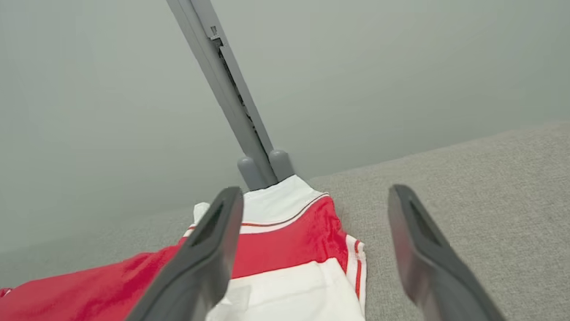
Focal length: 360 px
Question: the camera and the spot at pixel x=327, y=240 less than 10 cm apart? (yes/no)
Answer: No.

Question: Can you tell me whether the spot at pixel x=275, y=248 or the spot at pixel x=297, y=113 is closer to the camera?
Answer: spot at pixel x=275, y=248

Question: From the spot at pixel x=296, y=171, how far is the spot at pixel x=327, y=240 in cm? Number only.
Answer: 47.5

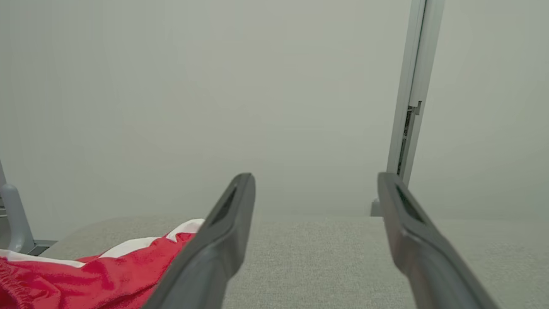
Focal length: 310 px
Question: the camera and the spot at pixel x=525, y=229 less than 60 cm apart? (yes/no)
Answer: Yes.

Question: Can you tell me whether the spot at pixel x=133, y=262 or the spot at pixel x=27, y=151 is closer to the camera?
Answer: spot at pixel x=133, y=262

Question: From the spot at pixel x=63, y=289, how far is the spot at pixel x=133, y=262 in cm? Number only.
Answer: 5.9

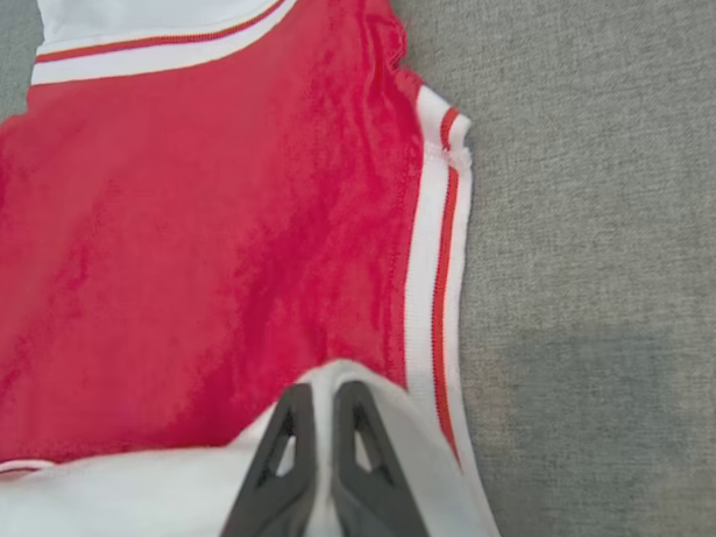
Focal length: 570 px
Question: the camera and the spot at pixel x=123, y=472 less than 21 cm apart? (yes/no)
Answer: Yes.

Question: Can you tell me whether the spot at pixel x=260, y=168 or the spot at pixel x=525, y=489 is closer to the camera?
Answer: spot at pixel x=525, y=489

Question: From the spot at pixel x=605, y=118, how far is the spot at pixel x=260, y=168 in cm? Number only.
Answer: 10.2

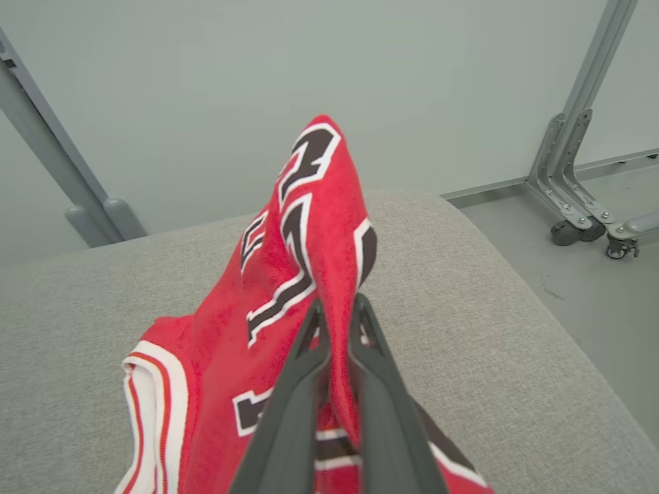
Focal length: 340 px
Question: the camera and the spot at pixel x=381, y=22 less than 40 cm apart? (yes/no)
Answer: No.

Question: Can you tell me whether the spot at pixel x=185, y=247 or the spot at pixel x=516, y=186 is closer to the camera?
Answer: spot at pixel x=185, y=247

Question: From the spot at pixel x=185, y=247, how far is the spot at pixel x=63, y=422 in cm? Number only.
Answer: 18.3

